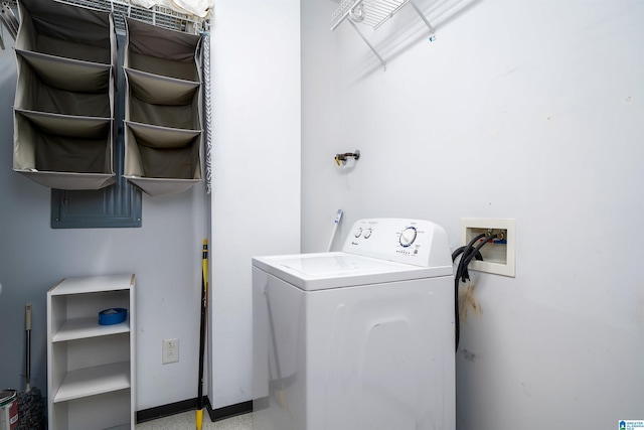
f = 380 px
Q1. How much does the washer lid at (341,270) measure along its longest side? (Unit: m) Answer in a sentence.
A1. I'd say 0.69 meters.

Q2. The washer control panel at (399,241) — depth? (Unit: m) Answer in a sentence.
A2. The camera is 1.51 meters from the washer control panel at (399,241).

Q3. How long would a straight line from the washer control panel at (399,241) to the washer lid at (341,270) be? (Unit: m) Tell me briefly.
A3. Just about 0.32 meters.

